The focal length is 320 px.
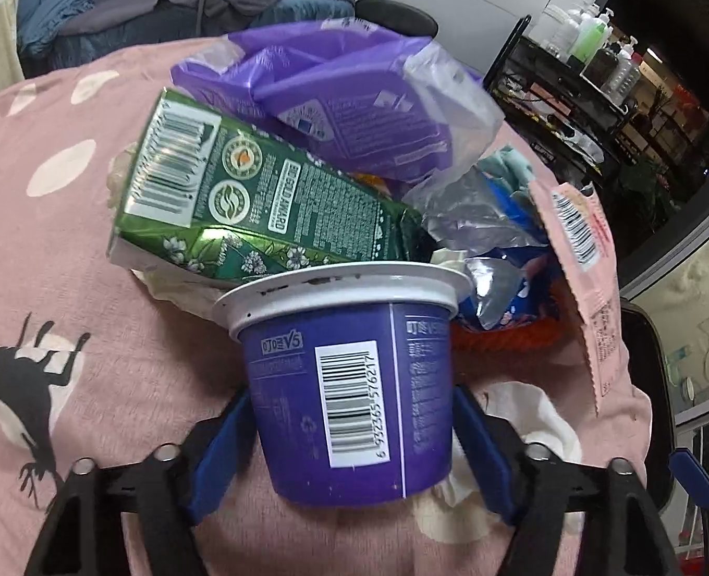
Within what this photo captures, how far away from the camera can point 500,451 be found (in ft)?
0.23

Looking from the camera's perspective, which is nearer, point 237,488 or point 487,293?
point 237,488

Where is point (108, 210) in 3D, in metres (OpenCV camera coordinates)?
(-0.138, -0.046, 0.138)

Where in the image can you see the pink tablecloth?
(40, 268)

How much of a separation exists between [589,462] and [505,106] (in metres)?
0.69

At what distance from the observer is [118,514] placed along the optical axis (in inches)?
2.00

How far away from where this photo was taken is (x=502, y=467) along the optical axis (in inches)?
2.54

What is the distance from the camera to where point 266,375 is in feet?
0.27

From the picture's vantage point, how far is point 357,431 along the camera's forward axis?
0.07 metres

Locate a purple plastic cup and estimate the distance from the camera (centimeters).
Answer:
(348, 372), 7.5 centimeters

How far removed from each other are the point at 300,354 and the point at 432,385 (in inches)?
1.46

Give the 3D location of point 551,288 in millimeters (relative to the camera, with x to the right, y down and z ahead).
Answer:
(85, -1, 119)

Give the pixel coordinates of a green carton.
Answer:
(249, 206)

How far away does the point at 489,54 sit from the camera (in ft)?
2.95

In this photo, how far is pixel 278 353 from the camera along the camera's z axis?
0.08 metres

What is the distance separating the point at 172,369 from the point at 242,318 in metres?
0.05

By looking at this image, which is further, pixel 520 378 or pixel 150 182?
pixel 520 378

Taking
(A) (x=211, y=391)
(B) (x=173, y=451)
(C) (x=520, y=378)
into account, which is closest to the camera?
(B) (x=173, y=451)

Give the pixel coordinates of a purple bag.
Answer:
(343, 96)

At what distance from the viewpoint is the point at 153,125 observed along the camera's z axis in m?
0.07

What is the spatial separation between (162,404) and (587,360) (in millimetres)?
169
